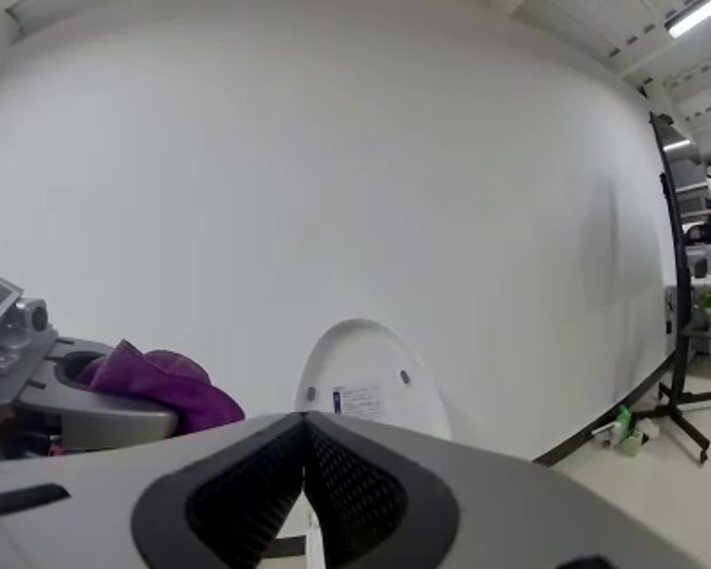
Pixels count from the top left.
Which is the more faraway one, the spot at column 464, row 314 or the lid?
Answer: The spot at column 464, row 314
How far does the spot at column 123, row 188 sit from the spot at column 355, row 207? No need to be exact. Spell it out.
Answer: Seventy-seven centimetres
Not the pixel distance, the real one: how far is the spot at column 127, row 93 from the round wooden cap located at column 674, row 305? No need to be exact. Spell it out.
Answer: Not in this picture
